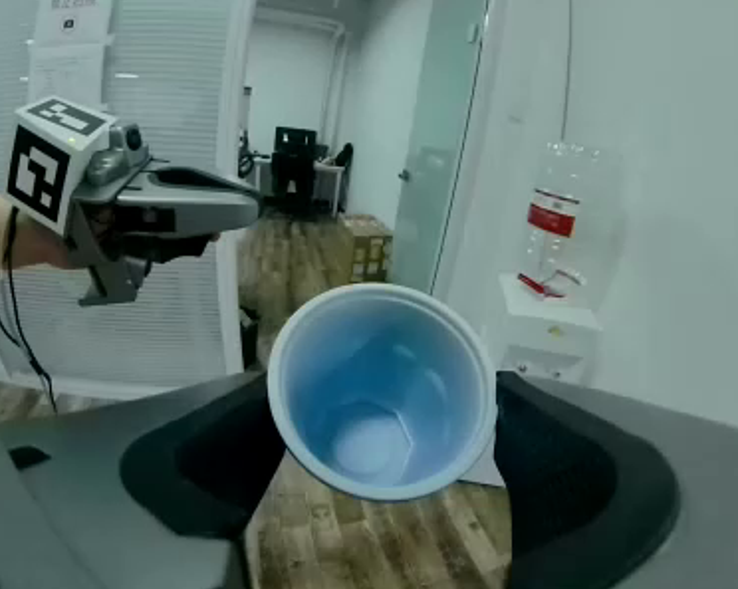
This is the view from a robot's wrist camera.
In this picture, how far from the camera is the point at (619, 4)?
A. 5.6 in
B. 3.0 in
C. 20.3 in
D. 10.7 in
C
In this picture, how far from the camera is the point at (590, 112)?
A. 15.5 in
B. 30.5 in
B
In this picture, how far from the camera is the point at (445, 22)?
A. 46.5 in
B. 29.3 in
A
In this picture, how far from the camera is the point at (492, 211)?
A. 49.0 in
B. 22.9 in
A
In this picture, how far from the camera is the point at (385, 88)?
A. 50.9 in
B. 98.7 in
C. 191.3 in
B
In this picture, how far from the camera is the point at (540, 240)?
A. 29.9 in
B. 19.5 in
A
